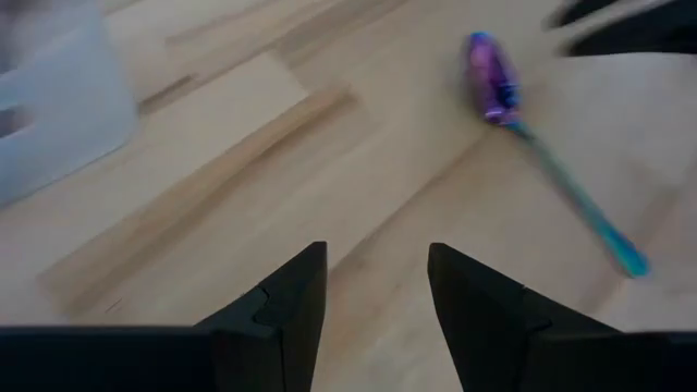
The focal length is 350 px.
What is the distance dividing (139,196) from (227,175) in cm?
4.7

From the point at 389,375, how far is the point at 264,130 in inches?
6.33

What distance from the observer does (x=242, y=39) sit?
0.228m

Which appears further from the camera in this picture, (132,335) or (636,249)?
(636,249)

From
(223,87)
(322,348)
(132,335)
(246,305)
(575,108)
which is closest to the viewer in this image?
(132,335)

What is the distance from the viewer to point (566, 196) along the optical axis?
0.839 ft

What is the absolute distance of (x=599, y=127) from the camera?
28.0 centimetres

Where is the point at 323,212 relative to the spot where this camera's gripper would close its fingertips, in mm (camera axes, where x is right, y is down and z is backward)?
(-26, -11, -102)

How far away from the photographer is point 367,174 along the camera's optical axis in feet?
0.737

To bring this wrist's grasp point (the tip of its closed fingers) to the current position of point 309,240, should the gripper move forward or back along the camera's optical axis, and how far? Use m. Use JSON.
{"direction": "forward", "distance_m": 0.096}

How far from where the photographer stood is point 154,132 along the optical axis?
0.657 feet

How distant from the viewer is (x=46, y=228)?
0.176m

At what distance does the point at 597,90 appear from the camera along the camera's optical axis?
0.289 meters

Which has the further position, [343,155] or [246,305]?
[343,155]

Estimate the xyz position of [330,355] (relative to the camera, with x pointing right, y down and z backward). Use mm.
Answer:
(-11, 85, -193)

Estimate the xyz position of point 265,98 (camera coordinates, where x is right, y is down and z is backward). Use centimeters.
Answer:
(-5.4, -6.3, -22.1)

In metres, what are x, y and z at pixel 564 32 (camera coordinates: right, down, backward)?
(0.182, -0.143, -0.298)

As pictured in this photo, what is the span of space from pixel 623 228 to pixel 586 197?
0.120 ft

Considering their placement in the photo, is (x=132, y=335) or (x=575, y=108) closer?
(x=132, y=335)

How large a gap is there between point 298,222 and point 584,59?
277mm

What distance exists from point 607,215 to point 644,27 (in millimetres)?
143

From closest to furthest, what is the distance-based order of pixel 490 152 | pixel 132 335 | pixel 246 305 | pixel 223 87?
pixel 132 335
pixel 246 305
pixel 223 87
pixel 490 152

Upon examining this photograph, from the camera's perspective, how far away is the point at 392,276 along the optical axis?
212 mm

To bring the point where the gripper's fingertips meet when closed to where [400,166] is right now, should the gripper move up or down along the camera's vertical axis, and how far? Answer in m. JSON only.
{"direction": "up", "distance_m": 0.041}

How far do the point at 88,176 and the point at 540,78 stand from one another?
0.316 metres

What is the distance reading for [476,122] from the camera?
0.833ft

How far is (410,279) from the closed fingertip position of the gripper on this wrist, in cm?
11.1
